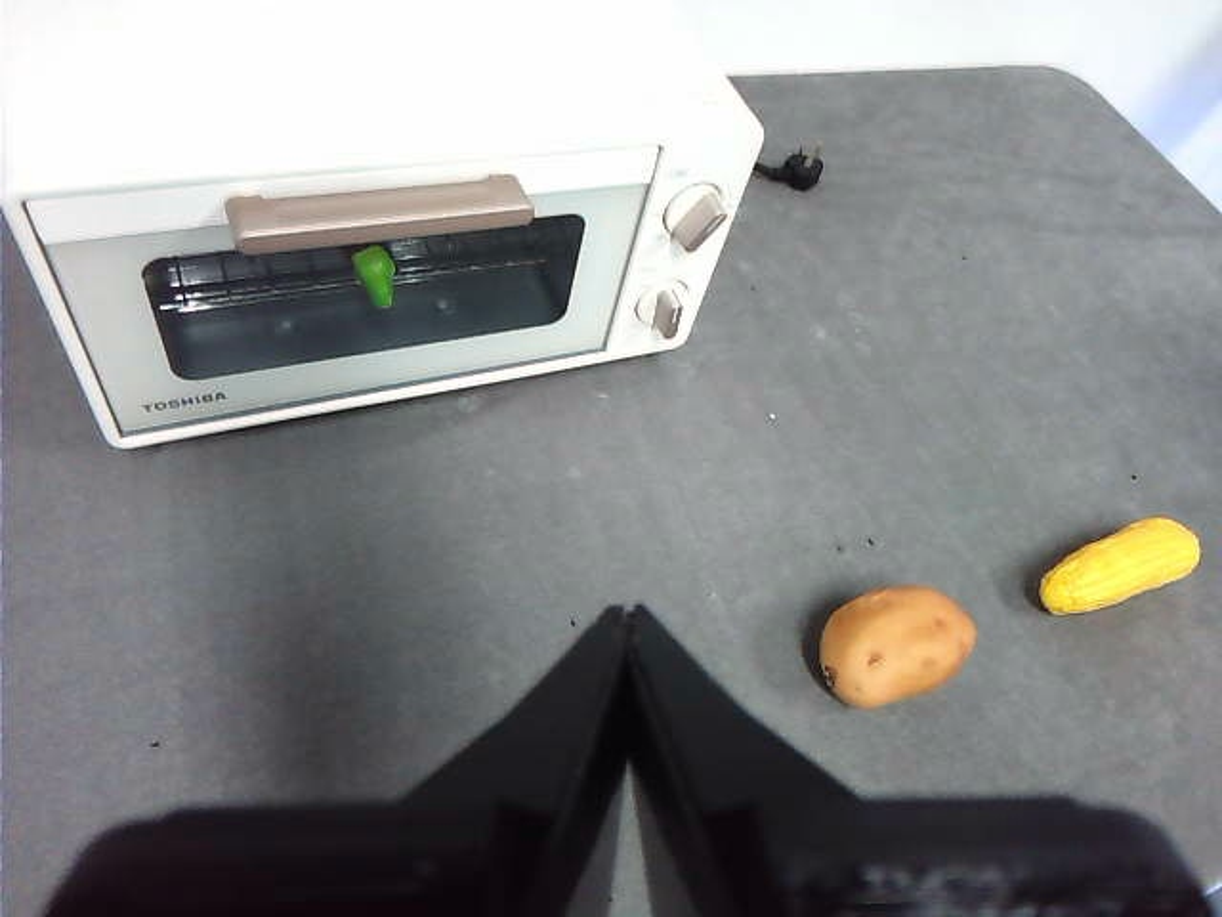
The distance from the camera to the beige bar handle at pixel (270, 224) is 374 mm.
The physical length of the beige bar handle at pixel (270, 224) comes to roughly 133 mm.
